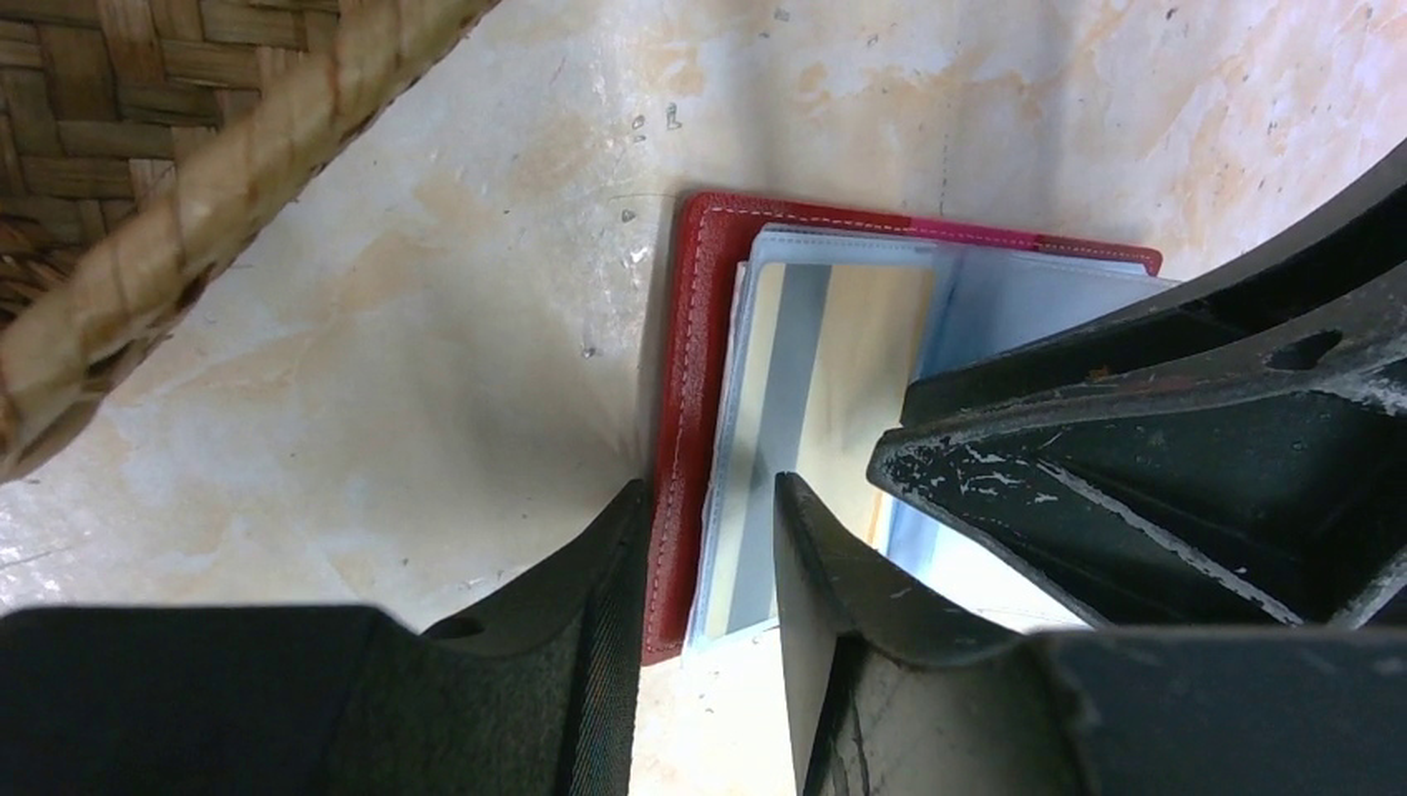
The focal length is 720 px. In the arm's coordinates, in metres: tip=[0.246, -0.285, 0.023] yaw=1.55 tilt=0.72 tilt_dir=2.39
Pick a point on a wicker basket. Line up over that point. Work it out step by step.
Wicker basket: pixel (90, 140)
Where the gripper would land: (697, 477)
Error right in the picture ≈ -0.087 m
Error up in the picture ≈ 0.069 m
Picture right, in the arm's axes = (cos(yaw), sin(yaw)) = (cos(1.55), sin(1.55)) = (0.021, 1.000)
Picture up, in the arm's axes = (-sin(yaw), cos(yaw)) = (-1.000, 0.021)
Move = error right * picture right + error up * picture up = -0.087 * (0.021, 1.000) + 0.069 * (-1.000, 0.021) = (-0.071, -0.086) m
Goal = tip + move = (0.246, -0.285) + (-0.071, -0.086) = (0.175, -0.371) m
Length of the move = sqrt((-0.071)^2 + (-0.086)^2) = 0.112 m
Lined up before the move (within 0.02 m)? 0.112 >= 0.02, so no
